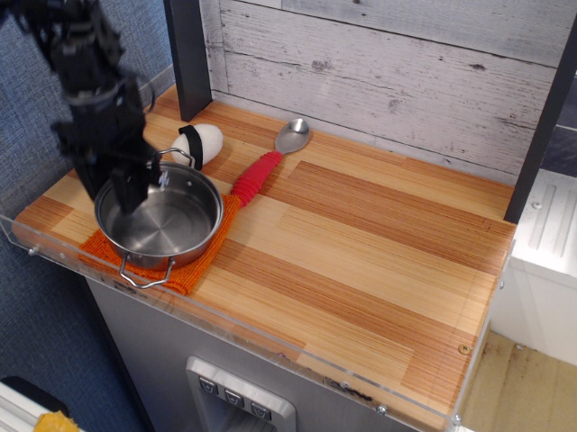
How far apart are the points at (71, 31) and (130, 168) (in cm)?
10.3
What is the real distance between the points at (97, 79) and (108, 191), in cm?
11.8
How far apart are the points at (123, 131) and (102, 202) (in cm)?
7.6
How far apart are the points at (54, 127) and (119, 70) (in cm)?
7.3
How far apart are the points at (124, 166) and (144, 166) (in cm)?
1.5
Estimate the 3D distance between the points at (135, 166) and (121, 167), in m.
0.011
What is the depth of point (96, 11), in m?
0.343
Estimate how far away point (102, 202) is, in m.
0.460
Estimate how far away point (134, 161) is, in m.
0.419
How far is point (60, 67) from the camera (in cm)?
36.5
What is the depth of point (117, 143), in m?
0.414
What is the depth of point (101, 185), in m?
0.453
